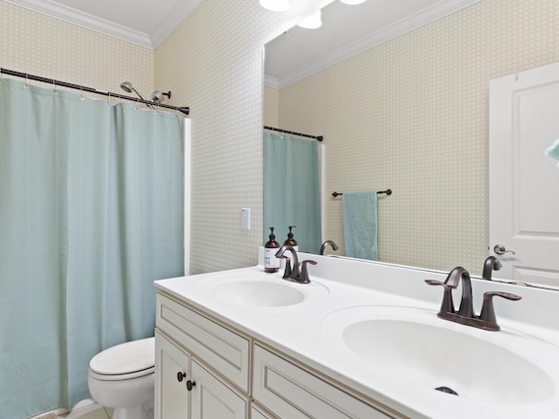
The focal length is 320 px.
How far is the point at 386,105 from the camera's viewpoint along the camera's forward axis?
44.7 inches

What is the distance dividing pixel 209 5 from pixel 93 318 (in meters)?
1.95

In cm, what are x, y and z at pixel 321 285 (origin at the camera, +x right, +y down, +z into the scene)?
(16, 29, 122)

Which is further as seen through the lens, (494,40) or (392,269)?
(392,269)

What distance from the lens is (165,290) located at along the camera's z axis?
4.02 feet

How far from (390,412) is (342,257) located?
78 cm

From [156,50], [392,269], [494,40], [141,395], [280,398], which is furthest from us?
[156,50]

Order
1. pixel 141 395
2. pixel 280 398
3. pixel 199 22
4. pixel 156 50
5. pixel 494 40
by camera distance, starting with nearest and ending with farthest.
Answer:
pixel 280 398, pixel 494 40, pixel 141 395, pixel 199 22, pixel 156 50

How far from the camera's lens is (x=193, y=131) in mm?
2130

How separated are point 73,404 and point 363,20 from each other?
7.66 ft

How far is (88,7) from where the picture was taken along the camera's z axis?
2.17 meters

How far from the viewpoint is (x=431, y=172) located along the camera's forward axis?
3.34ft

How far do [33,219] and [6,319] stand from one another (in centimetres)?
50

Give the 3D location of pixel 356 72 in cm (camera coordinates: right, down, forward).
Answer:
(30, -53, 123)

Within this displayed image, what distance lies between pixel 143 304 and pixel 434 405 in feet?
6.12

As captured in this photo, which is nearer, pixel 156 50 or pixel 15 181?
pixel 15 181

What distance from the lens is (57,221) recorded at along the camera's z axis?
1724 millimetres

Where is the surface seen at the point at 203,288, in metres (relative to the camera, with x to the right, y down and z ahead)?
(-0.29, 0.30, 1.22)

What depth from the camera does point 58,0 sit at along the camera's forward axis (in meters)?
2.11

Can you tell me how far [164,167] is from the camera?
6.81ft

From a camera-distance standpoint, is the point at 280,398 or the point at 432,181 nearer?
the point at 280,398

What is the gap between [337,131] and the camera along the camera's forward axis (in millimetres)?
1301

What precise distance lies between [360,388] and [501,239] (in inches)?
24.5
